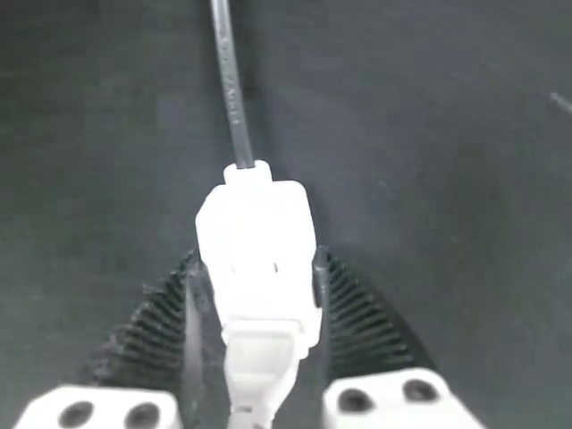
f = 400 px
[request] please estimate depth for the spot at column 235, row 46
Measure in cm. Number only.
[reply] 10.5
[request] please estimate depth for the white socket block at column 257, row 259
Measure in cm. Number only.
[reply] 11.8
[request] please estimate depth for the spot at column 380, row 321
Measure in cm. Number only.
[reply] 9.6
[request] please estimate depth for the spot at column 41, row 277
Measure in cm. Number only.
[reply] 13.8
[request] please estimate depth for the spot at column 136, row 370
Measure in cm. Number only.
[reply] 8.2
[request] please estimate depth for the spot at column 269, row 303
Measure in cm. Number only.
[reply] 12.0
